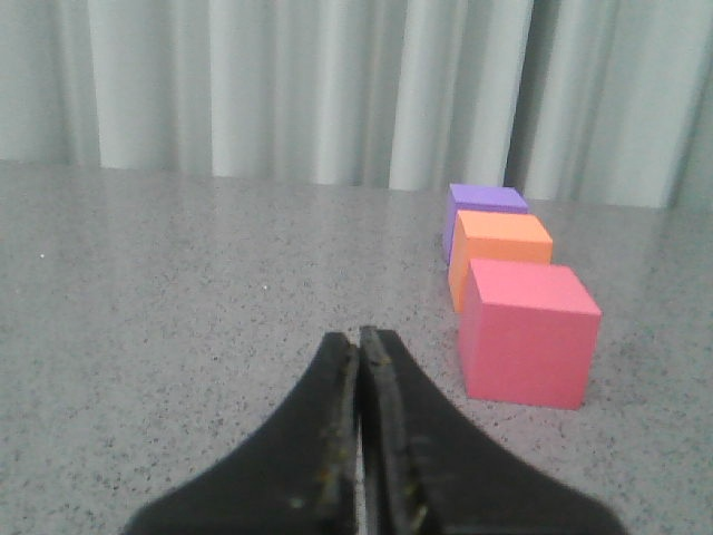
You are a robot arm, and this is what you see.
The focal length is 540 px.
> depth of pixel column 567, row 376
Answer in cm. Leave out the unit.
29.1
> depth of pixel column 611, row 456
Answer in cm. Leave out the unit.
26.7
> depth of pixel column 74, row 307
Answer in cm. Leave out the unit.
37.2
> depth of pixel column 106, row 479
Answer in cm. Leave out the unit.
23.5
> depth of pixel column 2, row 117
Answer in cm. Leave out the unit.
68.9
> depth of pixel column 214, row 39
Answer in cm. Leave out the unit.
65.0
